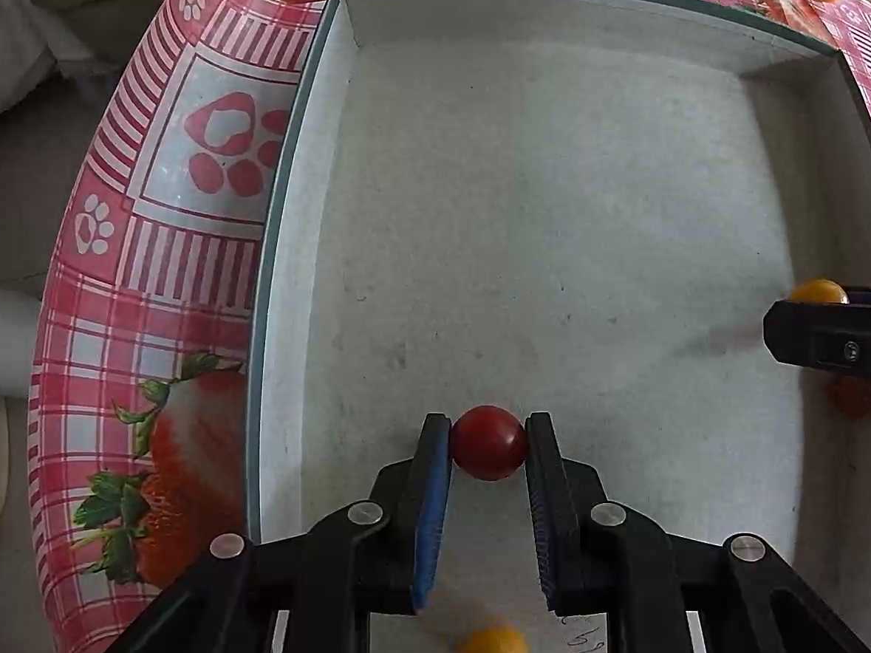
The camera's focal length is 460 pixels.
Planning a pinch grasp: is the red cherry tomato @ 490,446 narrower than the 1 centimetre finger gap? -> No.
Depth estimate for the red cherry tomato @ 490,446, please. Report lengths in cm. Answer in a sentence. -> The red cherry tomato @ 490,446 sits about 11.4 centimetres away.
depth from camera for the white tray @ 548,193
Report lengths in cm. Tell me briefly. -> Close to 14.7 centimetres.
